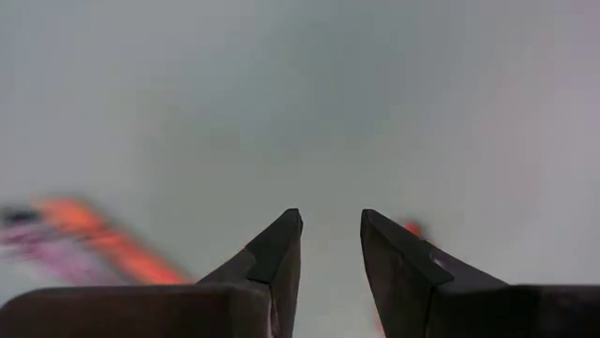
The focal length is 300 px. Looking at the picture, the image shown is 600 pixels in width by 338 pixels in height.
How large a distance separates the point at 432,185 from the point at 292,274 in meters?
0.130

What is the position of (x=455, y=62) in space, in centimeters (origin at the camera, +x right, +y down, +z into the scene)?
(7.8, -5.6, 15.5)

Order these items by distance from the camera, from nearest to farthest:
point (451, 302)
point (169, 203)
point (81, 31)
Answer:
point (451, 302) → point (81, 31) → point (169, 203)

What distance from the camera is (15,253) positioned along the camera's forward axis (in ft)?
0.525

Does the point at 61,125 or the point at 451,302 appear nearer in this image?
the point at 451,302

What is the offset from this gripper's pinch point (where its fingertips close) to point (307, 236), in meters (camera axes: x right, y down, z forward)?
(-0.008, 0.020, 0.074)

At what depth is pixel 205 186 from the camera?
0.530 ft

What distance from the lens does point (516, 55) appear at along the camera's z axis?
0.520 ft

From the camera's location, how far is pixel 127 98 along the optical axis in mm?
139

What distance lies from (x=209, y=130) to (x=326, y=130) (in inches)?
2.34

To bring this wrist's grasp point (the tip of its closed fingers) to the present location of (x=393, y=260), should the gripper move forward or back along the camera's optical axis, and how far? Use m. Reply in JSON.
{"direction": "back", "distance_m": 0.033}

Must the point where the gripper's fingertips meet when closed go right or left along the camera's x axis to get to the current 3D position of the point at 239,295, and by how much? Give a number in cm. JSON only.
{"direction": "left", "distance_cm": 1.9}

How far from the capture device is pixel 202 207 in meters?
0.166

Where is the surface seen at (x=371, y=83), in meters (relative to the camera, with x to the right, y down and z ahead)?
(0.035, -0.045, 0.153)

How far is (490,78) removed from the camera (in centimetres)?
16.1

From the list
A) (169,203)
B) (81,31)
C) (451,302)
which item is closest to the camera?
(451,302)

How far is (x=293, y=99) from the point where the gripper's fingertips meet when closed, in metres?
0.070

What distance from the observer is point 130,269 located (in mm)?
173

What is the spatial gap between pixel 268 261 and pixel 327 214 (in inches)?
4.47

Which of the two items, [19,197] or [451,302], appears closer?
[451,302]

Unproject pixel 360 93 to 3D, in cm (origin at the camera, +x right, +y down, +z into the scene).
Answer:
(2.9, -4.0, 15.4)

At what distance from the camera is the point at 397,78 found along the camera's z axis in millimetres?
154

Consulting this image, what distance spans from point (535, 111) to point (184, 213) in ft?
0.681

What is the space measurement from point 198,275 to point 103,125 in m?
0.098

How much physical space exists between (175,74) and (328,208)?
10.6cm

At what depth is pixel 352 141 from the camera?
0.164 meters
